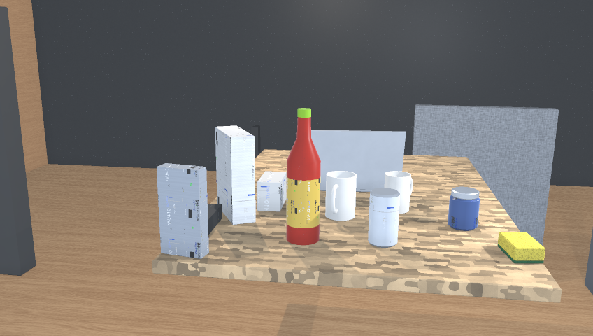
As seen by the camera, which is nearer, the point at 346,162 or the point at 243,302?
the point at 346,162

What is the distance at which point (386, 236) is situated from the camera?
3.976 feet

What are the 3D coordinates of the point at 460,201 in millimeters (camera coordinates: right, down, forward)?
(391, 81, 1315)

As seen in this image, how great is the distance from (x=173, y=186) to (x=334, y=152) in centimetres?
59.7

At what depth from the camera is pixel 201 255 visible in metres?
1.15

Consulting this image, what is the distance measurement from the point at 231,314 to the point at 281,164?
84.4 cm

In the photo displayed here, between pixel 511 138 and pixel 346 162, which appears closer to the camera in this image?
pixel 346 162

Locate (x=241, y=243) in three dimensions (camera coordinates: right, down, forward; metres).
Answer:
(-0.124, 0.169, 1.242)

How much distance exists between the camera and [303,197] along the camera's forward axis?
1.21m

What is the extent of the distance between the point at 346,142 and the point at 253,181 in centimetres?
35.5

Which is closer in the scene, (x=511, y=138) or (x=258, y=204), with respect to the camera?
(x=258, y=204)

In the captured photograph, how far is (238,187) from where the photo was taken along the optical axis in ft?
4.41

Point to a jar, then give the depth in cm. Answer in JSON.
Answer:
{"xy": [463, 208], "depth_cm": 131.5}

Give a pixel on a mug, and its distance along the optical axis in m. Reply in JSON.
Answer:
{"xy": [340, 195], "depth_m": 1.383}

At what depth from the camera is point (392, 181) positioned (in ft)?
4.73

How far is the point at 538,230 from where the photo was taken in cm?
269.7

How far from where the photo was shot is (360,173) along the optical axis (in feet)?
5.34

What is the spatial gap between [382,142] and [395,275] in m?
0.57

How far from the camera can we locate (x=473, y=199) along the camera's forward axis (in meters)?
1.31

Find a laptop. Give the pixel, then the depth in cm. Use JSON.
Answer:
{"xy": [360, 155], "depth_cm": 159.9}
